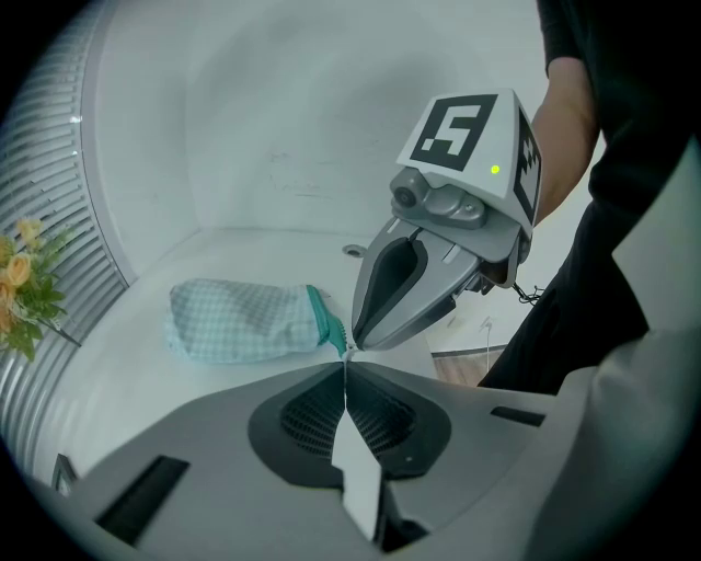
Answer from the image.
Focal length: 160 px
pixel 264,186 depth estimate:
16.0 inches.
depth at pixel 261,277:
11.4 inches.
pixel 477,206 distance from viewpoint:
3.6 inches.
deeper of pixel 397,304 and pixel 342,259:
Pixel 342,259.
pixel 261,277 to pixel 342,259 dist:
6.9 inches.
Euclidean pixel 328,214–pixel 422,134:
15.1 inches.
